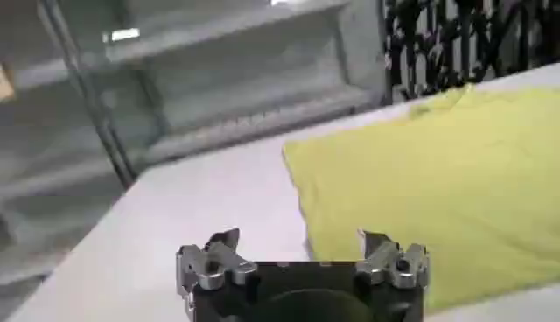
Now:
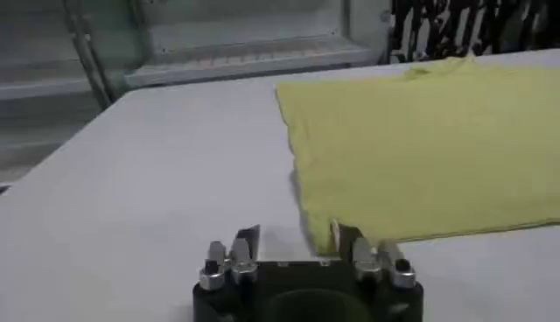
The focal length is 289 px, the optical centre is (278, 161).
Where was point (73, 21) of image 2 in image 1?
[95, 113]
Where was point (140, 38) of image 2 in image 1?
[155, 115]
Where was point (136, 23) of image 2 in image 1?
[150, 103]
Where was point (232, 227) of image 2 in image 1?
hidden
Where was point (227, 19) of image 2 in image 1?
[231, 85]
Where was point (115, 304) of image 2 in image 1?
out of view
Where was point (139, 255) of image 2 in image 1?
out of view
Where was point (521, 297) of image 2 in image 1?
out of view
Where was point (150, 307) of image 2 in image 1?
out of view
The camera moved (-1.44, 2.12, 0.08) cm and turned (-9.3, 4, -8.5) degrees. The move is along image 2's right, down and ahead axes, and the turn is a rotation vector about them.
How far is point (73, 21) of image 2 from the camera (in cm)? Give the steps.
Match in image 1: (95, 113)
Lens distortion: small
Without the rotation = (95, 113) rotated by (9.3, -4, 8.5) degrees = (69, 28)
Shift in y = 28 - 21 = 7 px, too small to triangulate
Estimated depth ≈ 82.5 cm
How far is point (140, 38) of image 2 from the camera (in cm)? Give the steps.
Match in image 1: (155, 115)
Lens distortion: small
Without the rotation = (155, 115) rotated by (9.3, -4, 8.5) degrees = (137, 42)
Shift in y = 42 - 38 = 4 px, too small to triangulate
Estimated depth ≈ 125.7 cm
